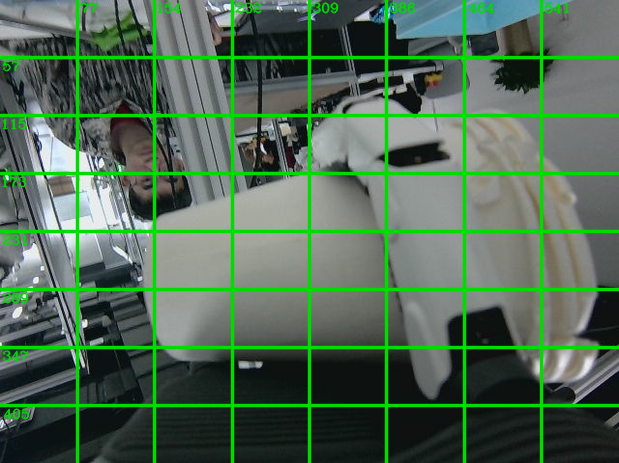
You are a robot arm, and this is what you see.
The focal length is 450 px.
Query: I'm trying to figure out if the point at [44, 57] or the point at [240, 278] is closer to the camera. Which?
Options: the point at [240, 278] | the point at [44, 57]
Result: the point at [240, 278]
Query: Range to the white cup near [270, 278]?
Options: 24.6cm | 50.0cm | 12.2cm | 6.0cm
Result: 12.2cm
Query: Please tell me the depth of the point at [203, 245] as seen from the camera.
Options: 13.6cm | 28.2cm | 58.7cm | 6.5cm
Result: 13.6cm
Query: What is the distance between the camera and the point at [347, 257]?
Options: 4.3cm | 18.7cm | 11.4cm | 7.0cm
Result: 11.4cm
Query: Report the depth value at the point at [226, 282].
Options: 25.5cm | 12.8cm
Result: 12.8cm
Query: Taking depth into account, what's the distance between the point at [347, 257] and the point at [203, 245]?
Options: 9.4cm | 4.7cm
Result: 4.7cm
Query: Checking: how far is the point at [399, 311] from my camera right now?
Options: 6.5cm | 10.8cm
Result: 10.8cm
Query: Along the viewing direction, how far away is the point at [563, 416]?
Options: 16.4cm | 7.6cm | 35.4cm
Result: 7.6cm
